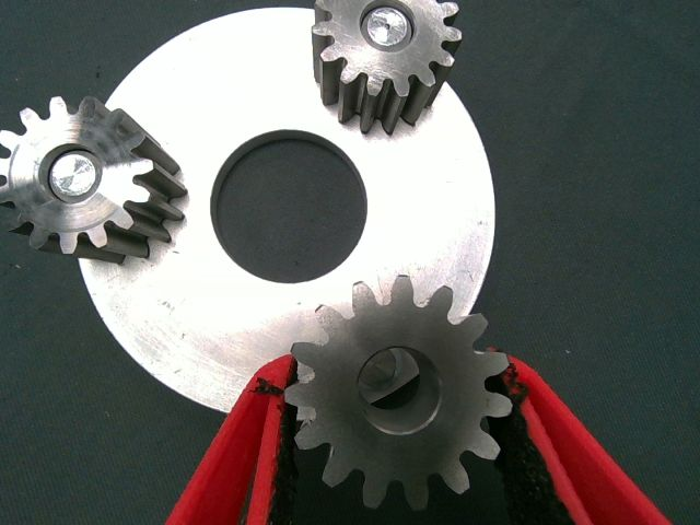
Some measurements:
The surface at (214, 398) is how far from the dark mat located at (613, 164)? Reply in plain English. Taking depth into account, the dark mat located at (613, 164) and the surface at (214, 398) are 16.5 cm apart.
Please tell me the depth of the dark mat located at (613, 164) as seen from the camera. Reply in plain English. From the lens, the dark mat located at (613, 164) is about 15.7 cm away.
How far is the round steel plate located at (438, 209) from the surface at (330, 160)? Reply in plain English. The segment joining the round steel plate located at (438, 209) and the surface at (330, 160) has a length of 4.1 cm.
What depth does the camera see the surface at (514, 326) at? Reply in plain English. The scene depth at the surface at (514, 326) is 14.8 cm.
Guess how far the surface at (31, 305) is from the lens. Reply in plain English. The scene depth at the surface at (31, 305) is 13.8 cm.
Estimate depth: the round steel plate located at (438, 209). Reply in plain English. The range from the camera to the round steel plate located at (438, 209) is 14.3 cm.
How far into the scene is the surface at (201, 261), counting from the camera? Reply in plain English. Along the camera's viewing axis, the surface at (201, 261) is 13.7 cm out.
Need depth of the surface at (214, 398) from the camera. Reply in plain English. The camera sees the surface at (214, 398) at a depth of 13.4 cm.
